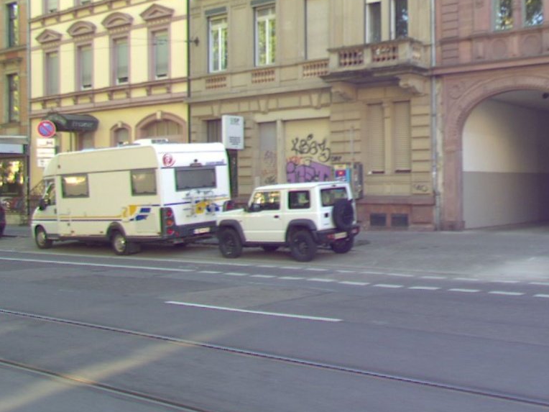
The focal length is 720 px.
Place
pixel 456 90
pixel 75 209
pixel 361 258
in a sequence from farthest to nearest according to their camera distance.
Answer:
pixel 75 209
pixel 456 90
pixel 361 258

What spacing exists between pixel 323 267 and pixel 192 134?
504 inches

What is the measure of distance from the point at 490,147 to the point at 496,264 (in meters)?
8.18

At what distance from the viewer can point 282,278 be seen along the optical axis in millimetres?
13796

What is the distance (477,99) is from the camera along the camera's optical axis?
62.5 ft

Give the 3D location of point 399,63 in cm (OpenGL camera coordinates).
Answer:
(348, 384, -1957)

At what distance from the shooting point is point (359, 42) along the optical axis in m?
21.6

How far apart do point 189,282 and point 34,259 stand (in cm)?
860

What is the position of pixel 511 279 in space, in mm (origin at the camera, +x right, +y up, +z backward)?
(4268, -1300, -12527)

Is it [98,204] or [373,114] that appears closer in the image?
[98,204]

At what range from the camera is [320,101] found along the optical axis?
22868mm

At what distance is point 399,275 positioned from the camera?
46.1 feet

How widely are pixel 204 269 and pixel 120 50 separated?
17.1 meters

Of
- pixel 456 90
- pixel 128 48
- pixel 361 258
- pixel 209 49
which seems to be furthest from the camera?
pixel 128 48

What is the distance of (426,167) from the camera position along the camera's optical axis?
20.1 metres

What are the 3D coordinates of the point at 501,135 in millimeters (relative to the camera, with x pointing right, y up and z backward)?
(7238, 2172, -22043)

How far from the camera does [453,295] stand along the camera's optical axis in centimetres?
1029

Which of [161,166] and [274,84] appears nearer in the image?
[161,166]

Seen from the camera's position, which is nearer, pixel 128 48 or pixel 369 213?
pixel 369 213

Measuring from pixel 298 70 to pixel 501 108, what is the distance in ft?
22.0

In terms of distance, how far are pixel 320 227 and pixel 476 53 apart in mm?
7156

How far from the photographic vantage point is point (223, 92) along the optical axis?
25.8 meters

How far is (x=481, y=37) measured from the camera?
61.5 ft
